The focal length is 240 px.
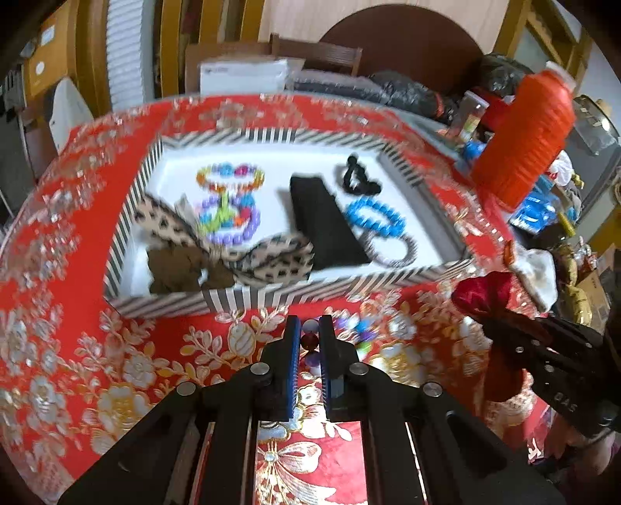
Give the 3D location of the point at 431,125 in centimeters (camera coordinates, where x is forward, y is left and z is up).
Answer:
(62.8, -39.8, 44.9)

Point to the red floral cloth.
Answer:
(77,369)

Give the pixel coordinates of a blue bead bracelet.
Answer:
(374, 217)

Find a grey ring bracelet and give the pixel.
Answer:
[392,248]

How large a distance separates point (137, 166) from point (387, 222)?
1.138 ft

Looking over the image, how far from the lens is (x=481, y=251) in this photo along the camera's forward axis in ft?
0.919

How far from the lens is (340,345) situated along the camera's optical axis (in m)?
0.095

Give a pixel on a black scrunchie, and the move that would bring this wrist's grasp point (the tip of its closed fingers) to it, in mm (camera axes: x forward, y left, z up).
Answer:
(357, 175), offset (170, -62, 149)

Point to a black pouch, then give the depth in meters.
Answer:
[326,225], 0.198 meters

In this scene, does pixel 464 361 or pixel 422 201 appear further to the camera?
pixel 422 201

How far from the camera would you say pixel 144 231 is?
19.3cm

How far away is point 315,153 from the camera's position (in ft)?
1.043

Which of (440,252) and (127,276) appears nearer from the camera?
(127,276)

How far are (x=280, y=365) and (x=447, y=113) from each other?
1.142 metres

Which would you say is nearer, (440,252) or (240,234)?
(240,234)

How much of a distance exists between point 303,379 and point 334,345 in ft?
0.257

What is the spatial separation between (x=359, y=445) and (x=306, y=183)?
231 millimetres

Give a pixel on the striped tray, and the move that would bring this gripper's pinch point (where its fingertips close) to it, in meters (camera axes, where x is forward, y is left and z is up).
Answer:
(163,303), offset (0.003, 0.097, 0.007)

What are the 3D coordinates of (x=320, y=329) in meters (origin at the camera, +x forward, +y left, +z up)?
(0.108, -0.004, -0.032)

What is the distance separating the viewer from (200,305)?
0.148 m

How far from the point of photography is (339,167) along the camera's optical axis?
311 mm

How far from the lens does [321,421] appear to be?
5.40 inches

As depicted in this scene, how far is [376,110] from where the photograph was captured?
1.774ft
